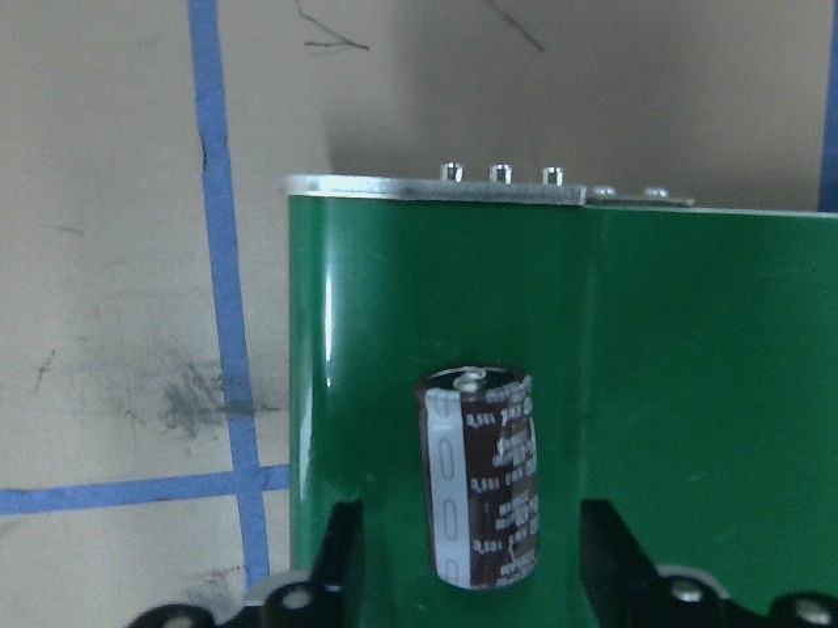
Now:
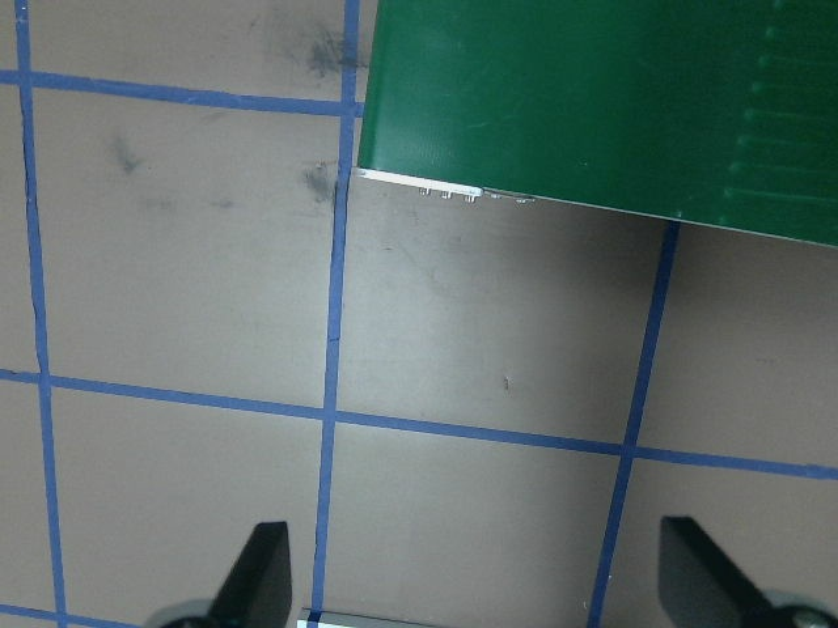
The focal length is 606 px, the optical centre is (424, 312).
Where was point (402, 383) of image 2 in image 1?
out of view
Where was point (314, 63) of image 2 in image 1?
[174, 417]
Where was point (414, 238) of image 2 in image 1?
out of view
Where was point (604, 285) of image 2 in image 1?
out of view
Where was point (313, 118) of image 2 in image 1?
[187, 505]
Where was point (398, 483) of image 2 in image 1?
out of view
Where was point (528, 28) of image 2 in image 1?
[595, 397]
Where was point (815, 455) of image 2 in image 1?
out of view
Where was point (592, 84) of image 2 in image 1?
[723, 474]
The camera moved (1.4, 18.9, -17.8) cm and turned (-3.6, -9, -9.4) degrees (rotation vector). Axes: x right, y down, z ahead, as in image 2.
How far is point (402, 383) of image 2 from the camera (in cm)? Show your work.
In image 1: out of view, so can't triangulate
Depth ≈ 48.2 cm
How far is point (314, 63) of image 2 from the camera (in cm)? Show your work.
In image 1: (174, 417)
Lens distortion: small
With the camera's turn undone = (174, 417) rotated by (3.6, 9, 9.4) degrees = (271, 342)
Disparity in y = 342 − 63 = 279 px
Pixels from centre = 342 − 312 = 30 px
Depth = (focal length × move down − pixels from centre × move ahead) ÷ disparity = (606 × 18.9 − 30 × (-17.8)) ÷ 279 = (11453.4 − (-534)) ÷ 279 = 11987.4 ÷ 279 = 43.0 cm
